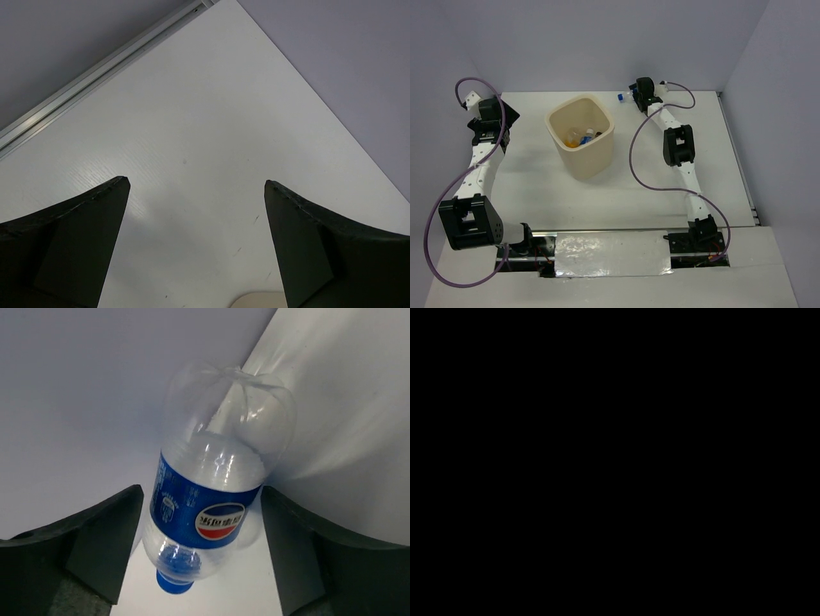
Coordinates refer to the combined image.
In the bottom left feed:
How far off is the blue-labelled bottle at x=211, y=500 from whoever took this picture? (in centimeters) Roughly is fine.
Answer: 12 cm
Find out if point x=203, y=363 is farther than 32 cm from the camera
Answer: no
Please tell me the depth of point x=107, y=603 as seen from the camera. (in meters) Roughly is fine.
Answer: 0.10 m
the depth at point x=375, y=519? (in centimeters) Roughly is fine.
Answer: 11 cm
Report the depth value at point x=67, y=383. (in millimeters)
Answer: 110 mm
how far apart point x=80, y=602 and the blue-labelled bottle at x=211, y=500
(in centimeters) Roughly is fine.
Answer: 6 cm
